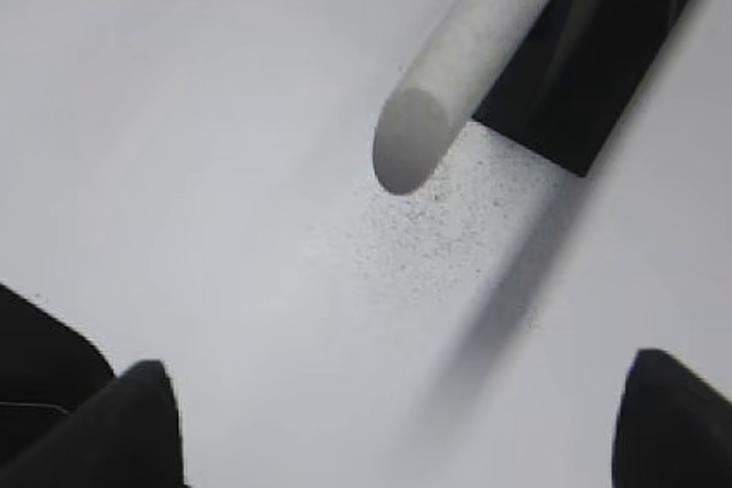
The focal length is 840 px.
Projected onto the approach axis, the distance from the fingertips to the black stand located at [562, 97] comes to 24.9 cm.
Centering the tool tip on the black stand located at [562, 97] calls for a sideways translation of 7.2 cm to the right.
